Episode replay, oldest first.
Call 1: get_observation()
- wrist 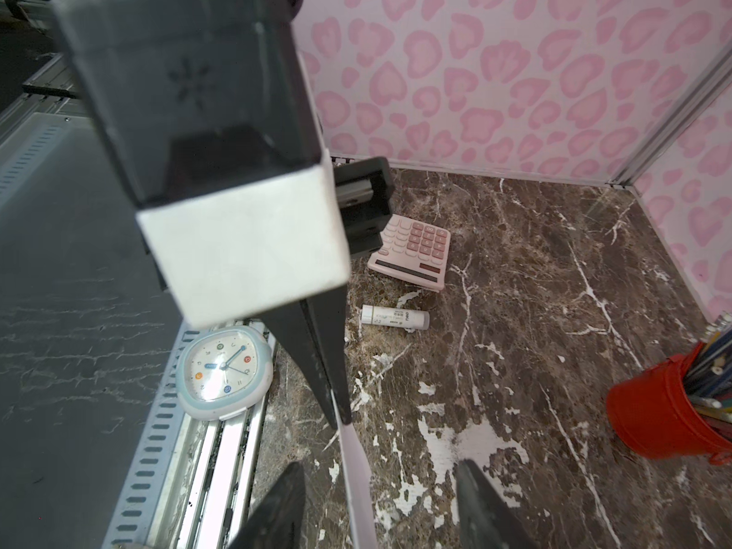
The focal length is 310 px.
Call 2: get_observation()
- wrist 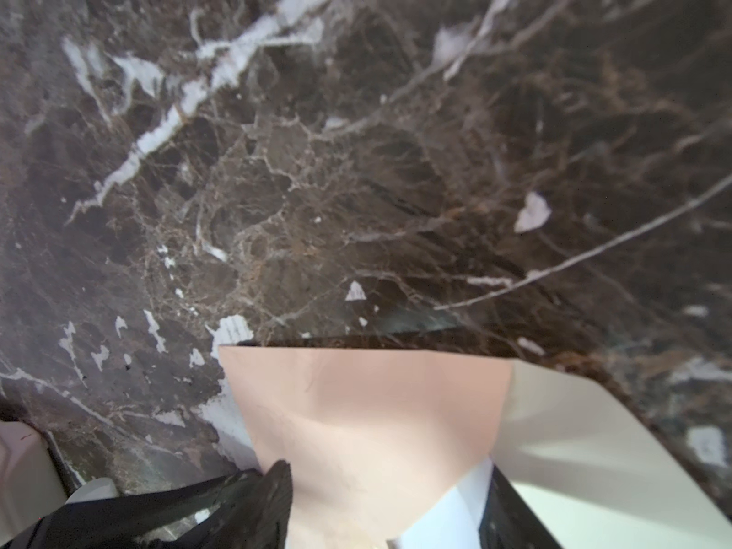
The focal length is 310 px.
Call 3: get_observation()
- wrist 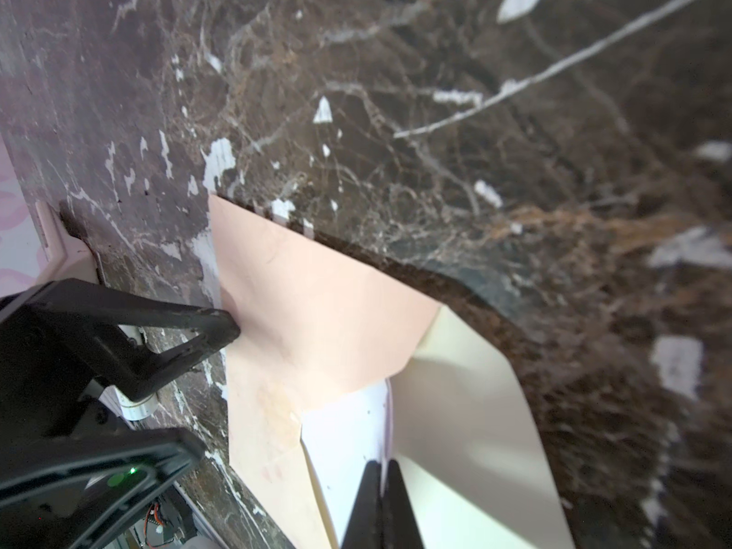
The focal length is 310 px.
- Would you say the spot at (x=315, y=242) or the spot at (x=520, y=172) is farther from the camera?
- the spot at (x=315, y=242)
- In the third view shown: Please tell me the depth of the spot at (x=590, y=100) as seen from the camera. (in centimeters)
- 5.1 centimeters
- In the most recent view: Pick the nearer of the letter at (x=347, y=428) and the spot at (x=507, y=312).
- the spot at (x=507, y=312)
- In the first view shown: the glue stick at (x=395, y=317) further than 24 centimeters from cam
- yep
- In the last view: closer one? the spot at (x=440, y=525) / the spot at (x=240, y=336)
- the spot at (x=440, y=525)
